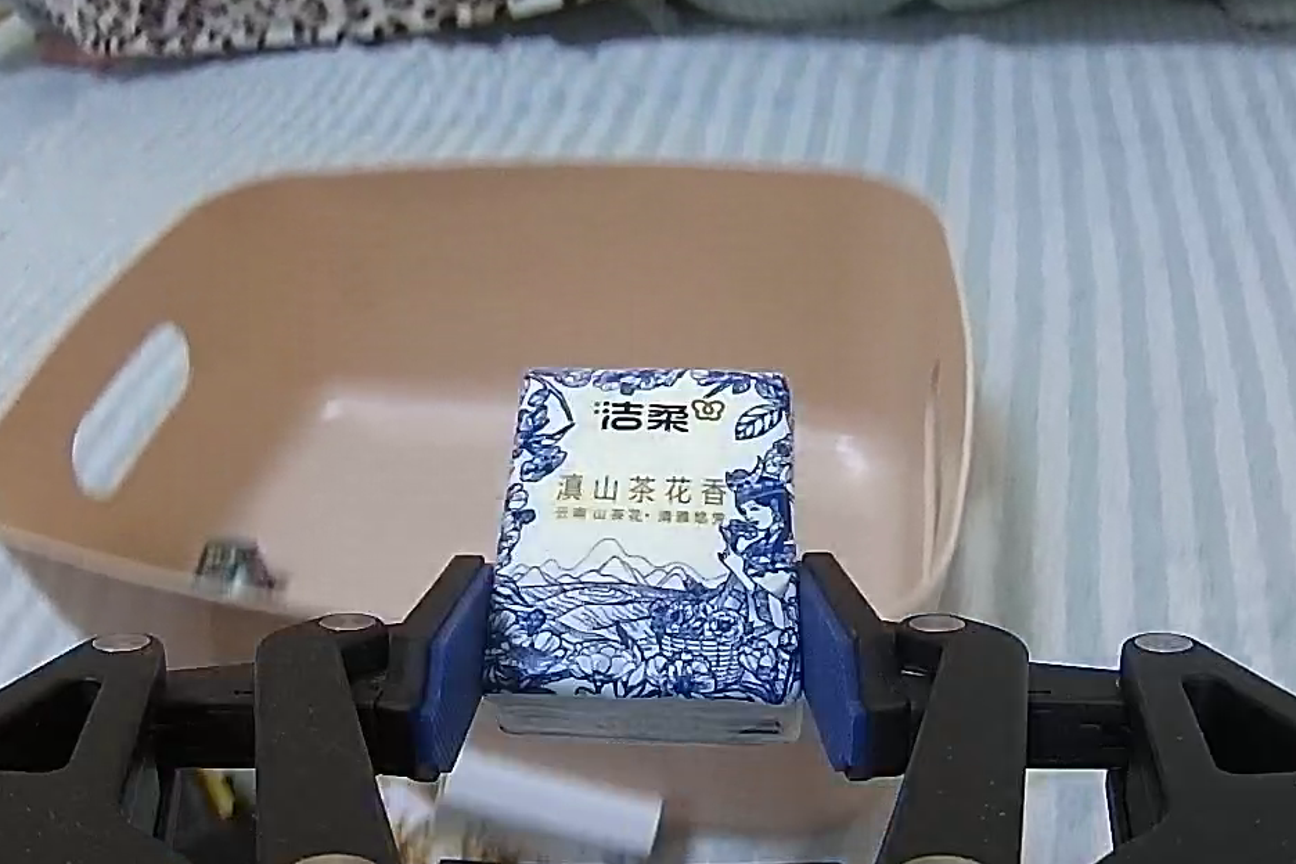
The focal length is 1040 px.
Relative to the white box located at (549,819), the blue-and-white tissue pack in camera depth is closer.
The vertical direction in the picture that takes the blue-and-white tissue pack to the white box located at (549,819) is down.
